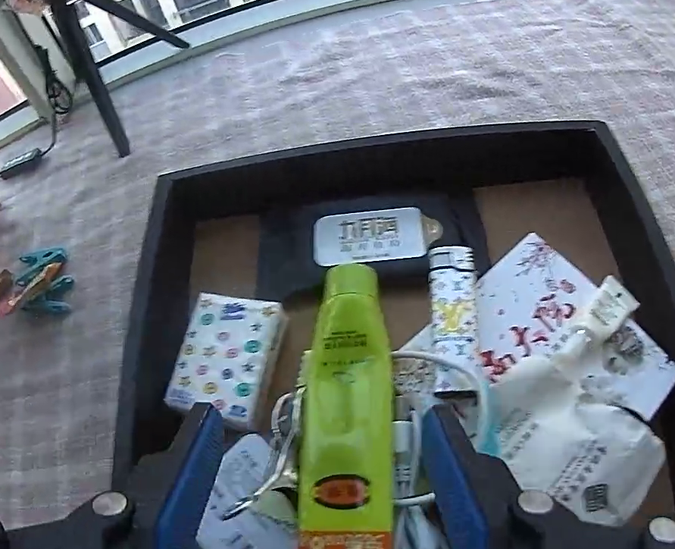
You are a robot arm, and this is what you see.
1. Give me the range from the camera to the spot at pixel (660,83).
It's roughly 361 mm from the lens.
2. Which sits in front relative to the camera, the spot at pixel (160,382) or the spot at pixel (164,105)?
The spot at pixel (160,382) is closer to the camera.
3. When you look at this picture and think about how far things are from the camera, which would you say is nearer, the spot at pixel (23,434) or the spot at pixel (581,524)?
The spot at pixel (581,524), I think.
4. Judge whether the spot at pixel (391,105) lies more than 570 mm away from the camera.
no
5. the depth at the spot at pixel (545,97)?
It's roughly 364 mm from the lens.
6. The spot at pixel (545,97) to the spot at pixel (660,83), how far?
I'd say 148 mm.
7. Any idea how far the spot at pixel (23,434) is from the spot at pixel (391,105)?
They're about 398 mm apart.
